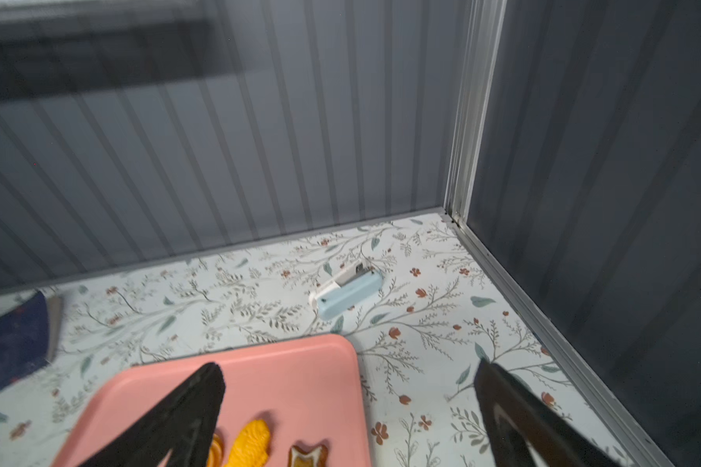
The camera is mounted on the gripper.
To grab the pink tray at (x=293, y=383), do I steer left or right?
Left

Is the pink tray still farther away than 9 cm along the line the tool tip is pointing? (yes/no)
Yes

How much do I need to move up or down, in my own frame, to center the gripper on the pink tray?
Down: 19.2 cm

